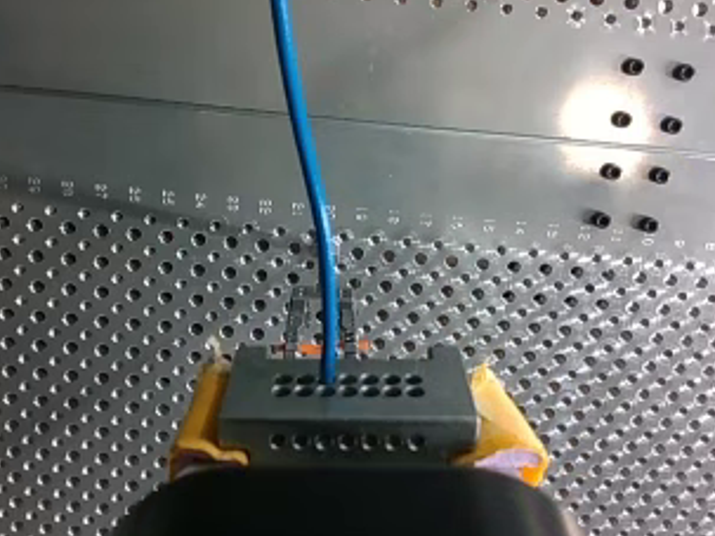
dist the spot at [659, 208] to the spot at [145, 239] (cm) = 31.9
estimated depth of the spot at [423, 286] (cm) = 45.6
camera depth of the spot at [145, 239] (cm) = 44.0
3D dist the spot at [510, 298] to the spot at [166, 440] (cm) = 25.1
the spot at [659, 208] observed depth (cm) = 44.7
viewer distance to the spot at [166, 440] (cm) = 48.0
